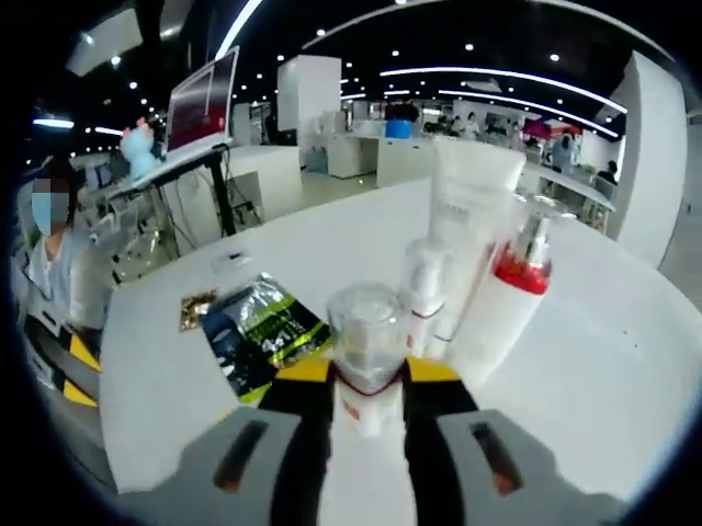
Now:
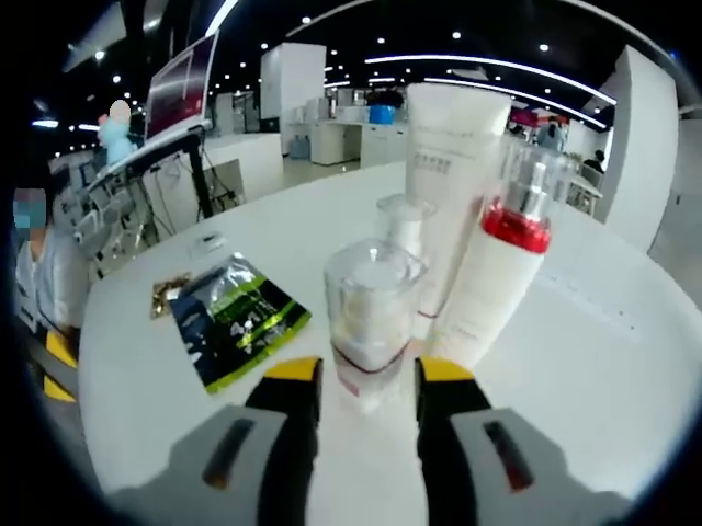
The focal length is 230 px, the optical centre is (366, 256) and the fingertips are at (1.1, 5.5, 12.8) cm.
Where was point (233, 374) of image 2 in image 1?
[264, 386]
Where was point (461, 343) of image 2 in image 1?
[470, 364]
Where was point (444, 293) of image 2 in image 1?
[459, 321]
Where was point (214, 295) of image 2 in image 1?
[244, 313]
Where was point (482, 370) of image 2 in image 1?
[487, 388]
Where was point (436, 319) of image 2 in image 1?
[450, 342]
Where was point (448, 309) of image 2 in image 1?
[460, 335]
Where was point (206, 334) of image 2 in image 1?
[238, 350]
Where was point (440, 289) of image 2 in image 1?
[455, 318]
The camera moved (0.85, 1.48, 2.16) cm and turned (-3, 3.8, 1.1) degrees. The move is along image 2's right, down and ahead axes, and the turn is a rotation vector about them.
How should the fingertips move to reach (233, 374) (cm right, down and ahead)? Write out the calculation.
Same point in image 1: (264, 386)
Lens distortion: too large to triangulate
Depth ≈ 14.2 cm
Right of the camera ≈ -10.5 cm
Down from the camera ≈ 9.3 cm
From the fingertips = (right, down, depth) - fingertips = (-10.5, 9.3, 14.2) - (1.1, 5.5, 12.8) = (-11.6, 3.8, 1.4) cm
Between the fingers? no
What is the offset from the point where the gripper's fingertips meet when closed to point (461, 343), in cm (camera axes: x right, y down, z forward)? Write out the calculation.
Same point in image 1: (470, 364)
Lens distortion: too large to triangulate
Depth ≈ 13.6 cm
Right of the camera ≈ 6.3 cm
Down from the camera ≈ 5.8 cm
From the fingertips = (right, down, depth) - fingertips = (6.3, 5.8, 13.6) - (1.1, 5.5, 12.8) = (5.2, 0.3, 0.8) cm
Between the fingers? no
